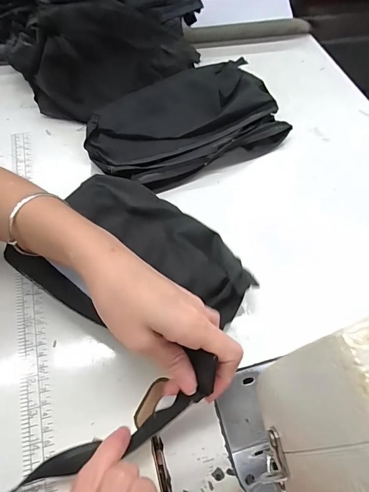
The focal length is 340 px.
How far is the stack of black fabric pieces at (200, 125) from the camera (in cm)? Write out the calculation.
Endpoints: (90, 160), (268, 89)
Actual span ≈ 24.2 cm
Span in pixels = √((268 − 90)² + (160 − 89)²) = 192 px
Depth = focal length × actual span ÷ span in pixels = 340 × 24.2 ÷ 192 = 42.9 cm
